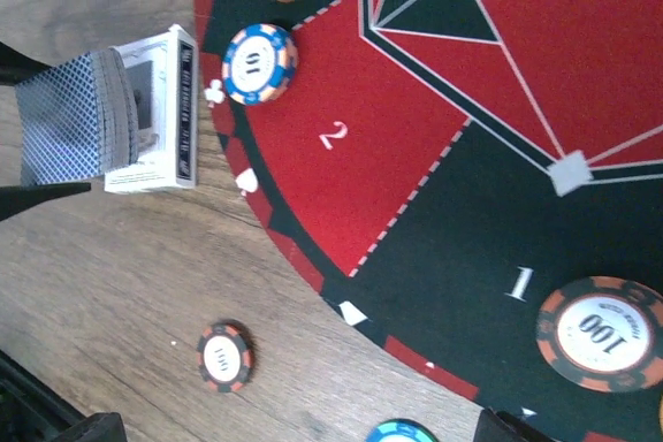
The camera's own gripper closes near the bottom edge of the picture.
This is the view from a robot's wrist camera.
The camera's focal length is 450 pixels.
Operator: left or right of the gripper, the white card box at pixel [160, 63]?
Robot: left
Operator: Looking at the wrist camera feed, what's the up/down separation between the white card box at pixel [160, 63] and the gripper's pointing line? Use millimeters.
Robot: 74 up
